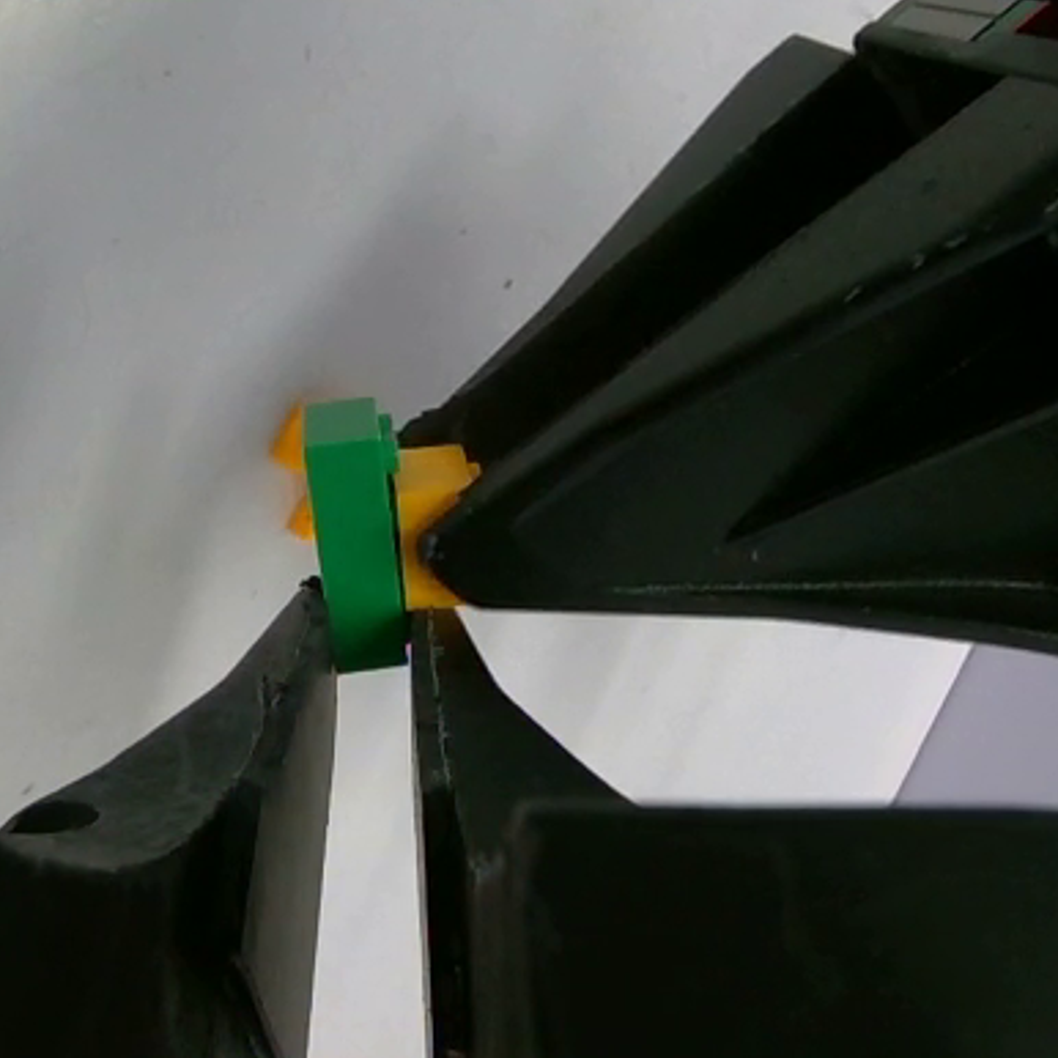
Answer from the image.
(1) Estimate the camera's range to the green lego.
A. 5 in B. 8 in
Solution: A.
